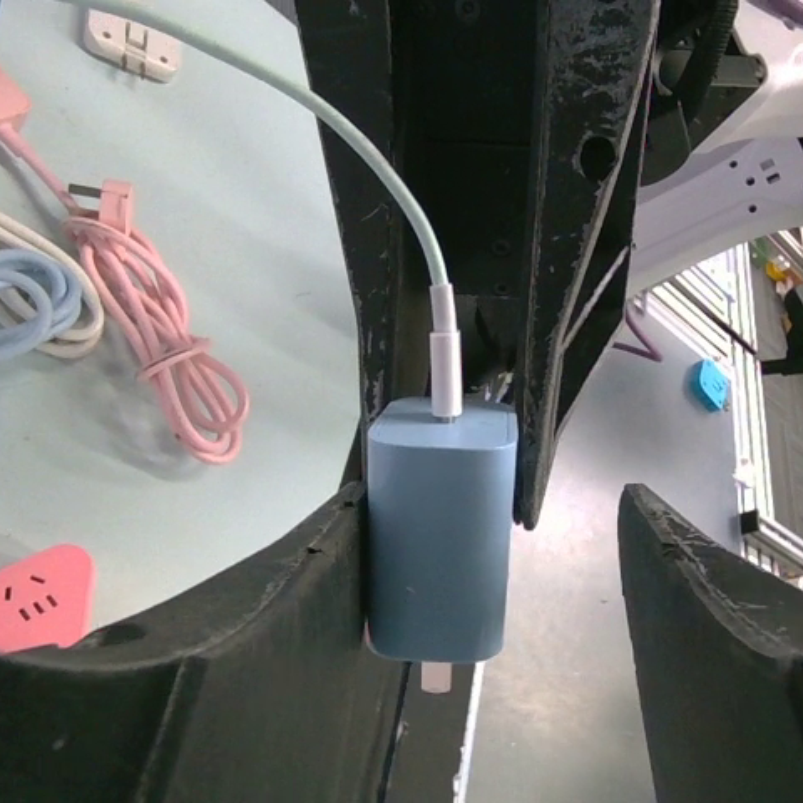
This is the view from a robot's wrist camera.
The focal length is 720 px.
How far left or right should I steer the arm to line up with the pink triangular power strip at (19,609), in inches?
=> 9.3 in to the left.
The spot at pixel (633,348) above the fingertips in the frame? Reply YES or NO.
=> YES.
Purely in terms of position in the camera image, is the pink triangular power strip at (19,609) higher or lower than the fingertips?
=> Lower.
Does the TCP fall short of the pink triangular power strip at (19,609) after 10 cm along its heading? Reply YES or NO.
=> NO.
